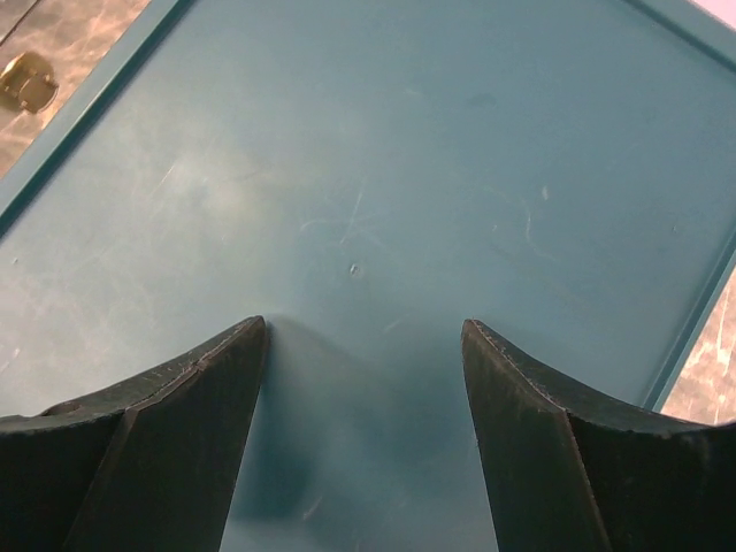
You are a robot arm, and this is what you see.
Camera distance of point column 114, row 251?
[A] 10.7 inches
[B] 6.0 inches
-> [B] 6.0 inches
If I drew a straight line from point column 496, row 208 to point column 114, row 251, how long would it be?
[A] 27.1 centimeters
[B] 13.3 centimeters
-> [B] 13.3 centimeters
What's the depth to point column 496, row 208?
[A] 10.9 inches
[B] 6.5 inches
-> [B] 6.5 inches
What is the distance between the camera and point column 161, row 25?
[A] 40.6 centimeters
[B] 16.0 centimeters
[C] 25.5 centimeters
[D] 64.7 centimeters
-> [B] 16.0 centimeters
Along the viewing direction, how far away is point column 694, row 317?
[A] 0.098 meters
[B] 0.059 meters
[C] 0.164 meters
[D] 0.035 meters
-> [C] 0.164 meters
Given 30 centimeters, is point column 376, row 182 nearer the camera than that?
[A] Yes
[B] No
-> [A] Yes
